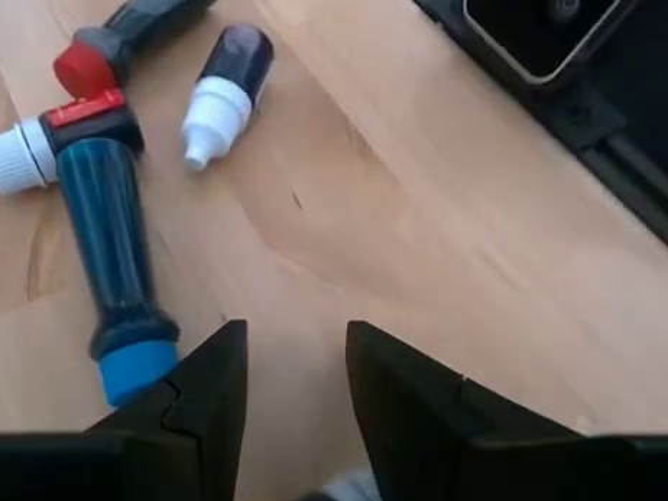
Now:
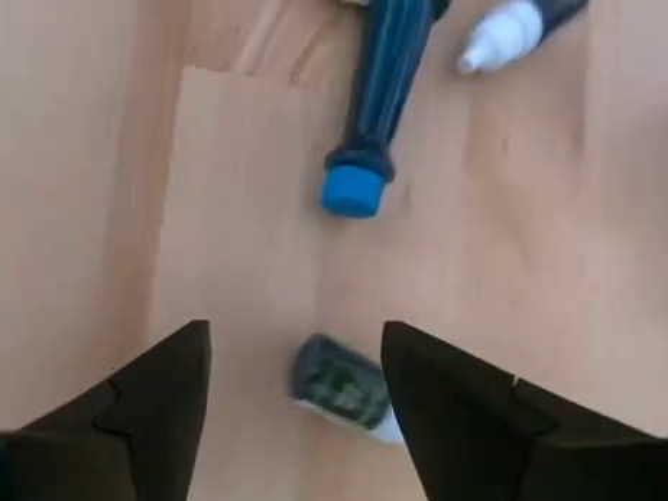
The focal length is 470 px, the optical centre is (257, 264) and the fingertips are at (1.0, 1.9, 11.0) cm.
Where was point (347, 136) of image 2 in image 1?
[101, 315]
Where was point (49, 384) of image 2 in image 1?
out of view
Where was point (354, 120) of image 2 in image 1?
[99, 298]
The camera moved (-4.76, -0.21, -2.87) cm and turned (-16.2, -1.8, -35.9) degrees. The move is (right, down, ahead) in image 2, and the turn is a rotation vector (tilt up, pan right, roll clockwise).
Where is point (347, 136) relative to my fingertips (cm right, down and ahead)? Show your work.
In image 1: (101, 315)
Lens distortion: small
With the camera's turn undone = (101, 315) rotated by (16.2, 1.8, 35.9) degrees = (152, 89)
Shift in x = 152 - 347 = -195 px
Pixels from centre = 152 - 257 = -105 px
Depth = (focal length * move right - pixels from centre * move ahead) / shift = (470 * (-4.76) - (-105) * (-2.87)) / (-195) = (-2237.2 - 301.35) / (-195) = -2538.55 / (-195) = 13.0 cm
Right of the camera = (x - centre x) * depth / focal length = (347 - 257) * 13.0 / 470 = 2.5 cm
Down from the camera = (y - centre y) * depth / focal length = (136 - 264) * 13.0 / 470 = -3.5 cm
Offset = (right, down, depth) - fingertips = (2.5, -3.5, 13.0) - (1.0, 1.9, 11.0) = (1.5, -5.4, 2.0) cm
Would closing now pinch that exact spot? no
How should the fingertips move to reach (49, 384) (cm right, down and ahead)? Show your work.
In image 1: out of view, so can't triangulate
Depth: about 11.9 cm
Right of the camera = (x - centre x) * depth / focal length = (49 - 257) * 11.9 / 470 = -5.3 cm
Down from the camera = (y - centre y) * depth / focal length = (384 - 264) * 11.9 / 470 = 3.0 cm
Offset = (right, down, depth) - fingertips = (-5.3, 3.0, 11.9) - (1.0, 1.9, 11.0) = (-6.3, 1.1, 0.9) cm
Would closing now pinch that exact spot? no
